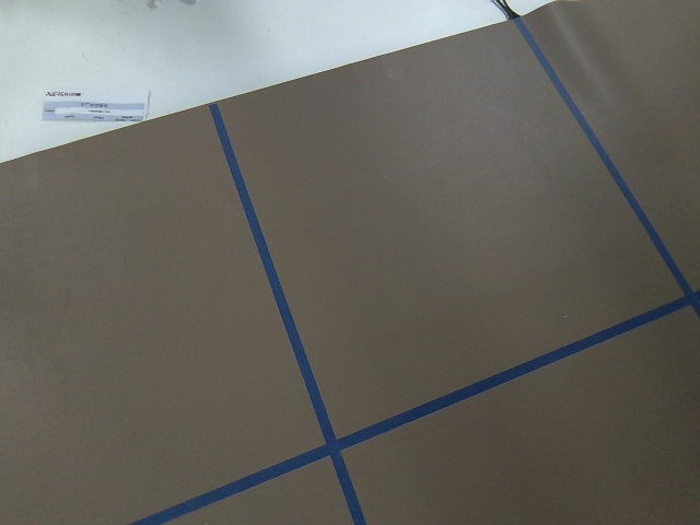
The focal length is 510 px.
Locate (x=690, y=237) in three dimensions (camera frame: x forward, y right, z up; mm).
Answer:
(555, 374, 29)

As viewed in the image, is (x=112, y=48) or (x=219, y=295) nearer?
(x=219, y=295)

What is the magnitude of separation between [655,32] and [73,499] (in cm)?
84.2

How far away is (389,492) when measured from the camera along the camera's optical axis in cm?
45.6

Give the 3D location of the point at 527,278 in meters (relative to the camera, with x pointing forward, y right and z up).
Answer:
(0.532, 0.186, -0.014)

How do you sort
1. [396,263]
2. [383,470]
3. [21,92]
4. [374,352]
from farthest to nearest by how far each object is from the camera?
[21,92] > [396,263] > [374,352] > [383,470]

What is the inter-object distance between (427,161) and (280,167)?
0.17m

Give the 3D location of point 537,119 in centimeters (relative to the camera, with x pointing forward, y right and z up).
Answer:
(59.9, 22.1, 17.1)

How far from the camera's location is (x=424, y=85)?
23.99 inches

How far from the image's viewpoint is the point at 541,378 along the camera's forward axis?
0.50 meters

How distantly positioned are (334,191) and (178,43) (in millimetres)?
382

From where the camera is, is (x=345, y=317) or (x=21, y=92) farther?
(x=21, y=92)

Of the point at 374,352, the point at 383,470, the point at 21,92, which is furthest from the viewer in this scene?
the point at 21,92

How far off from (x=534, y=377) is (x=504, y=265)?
4.65 inches

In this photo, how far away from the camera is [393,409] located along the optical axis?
1.579ft

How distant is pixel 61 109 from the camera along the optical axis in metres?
0.69

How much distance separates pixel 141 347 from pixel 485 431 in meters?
0.34

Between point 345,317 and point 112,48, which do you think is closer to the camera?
point 345,317

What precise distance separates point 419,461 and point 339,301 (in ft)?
0.55

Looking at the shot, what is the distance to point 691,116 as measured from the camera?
0.61m

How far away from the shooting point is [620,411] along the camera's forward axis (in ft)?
1.60

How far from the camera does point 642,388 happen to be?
0.50m

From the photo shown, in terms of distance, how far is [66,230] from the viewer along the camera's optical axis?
0.53 meters
